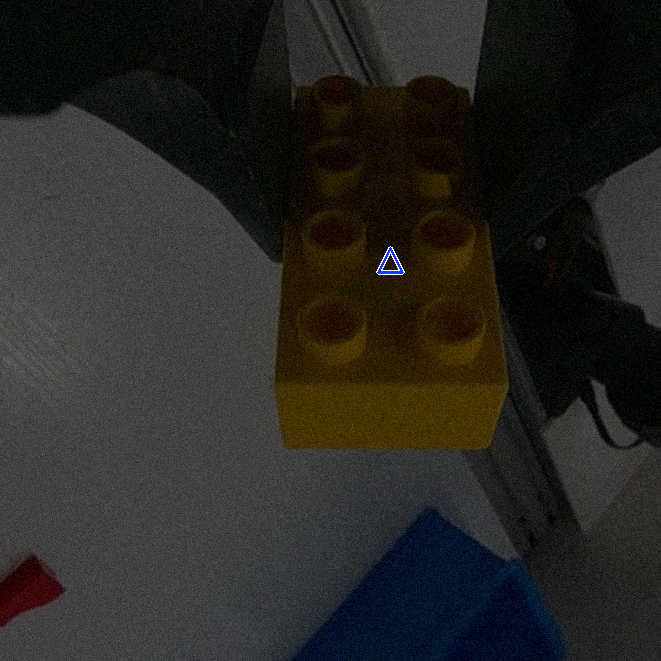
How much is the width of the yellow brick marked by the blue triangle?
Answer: 3.1 cm.
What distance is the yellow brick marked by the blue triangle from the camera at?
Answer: 11.2 cm.
